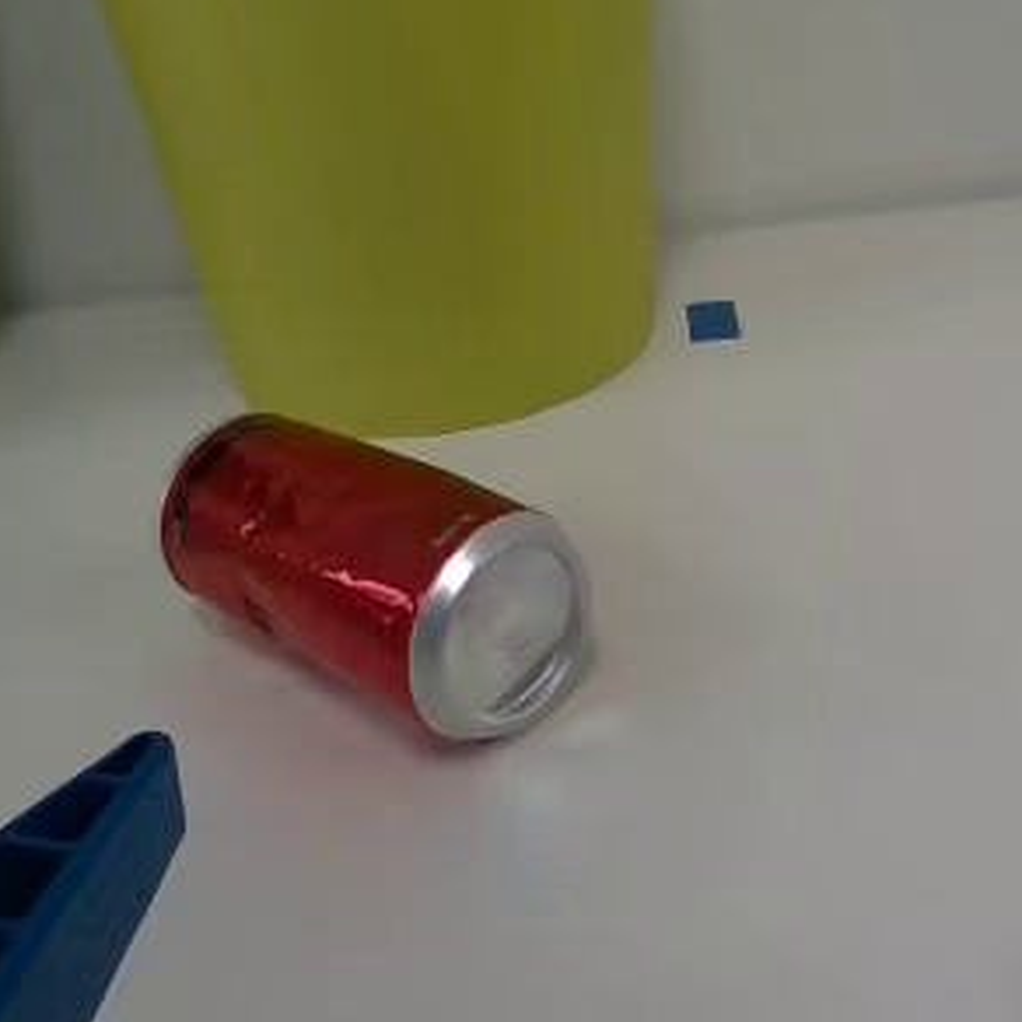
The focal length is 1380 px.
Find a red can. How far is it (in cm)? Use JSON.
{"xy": [383, 575], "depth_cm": 29.4}
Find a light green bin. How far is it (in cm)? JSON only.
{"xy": [362, 29], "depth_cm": 39.1}
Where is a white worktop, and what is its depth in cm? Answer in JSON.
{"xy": [901, 918], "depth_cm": 25.2}
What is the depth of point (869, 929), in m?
0.25
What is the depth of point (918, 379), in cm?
46.2
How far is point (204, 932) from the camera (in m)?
0.26
